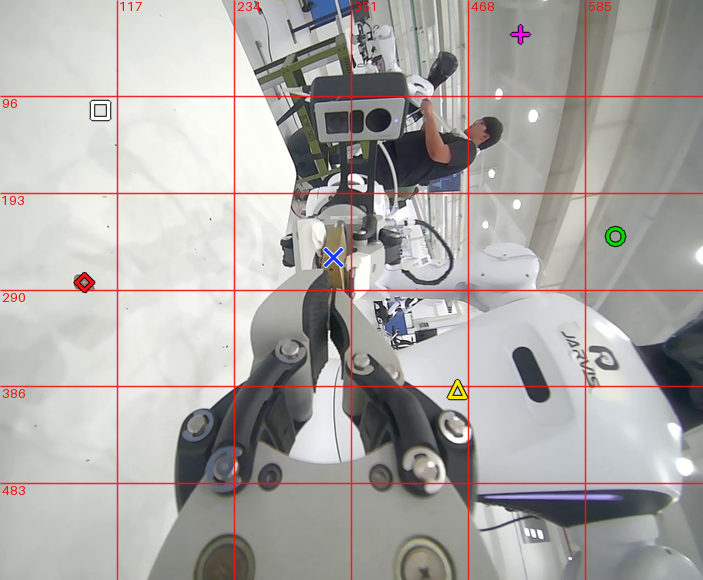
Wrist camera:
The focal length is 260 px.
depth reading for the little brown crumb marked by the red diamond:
17.5 cm
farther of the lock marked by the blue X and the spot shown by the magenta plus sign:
the spot shown by the magenta plus sign
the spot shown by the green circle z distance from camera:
304.1 cm
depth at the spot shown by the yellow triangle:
35.1 cm
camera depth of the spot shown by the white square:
20.0 cm
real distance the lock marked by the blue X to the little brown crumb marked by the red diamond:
17.8 cm
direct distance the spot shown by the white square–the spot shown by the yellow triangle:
48.3 cm
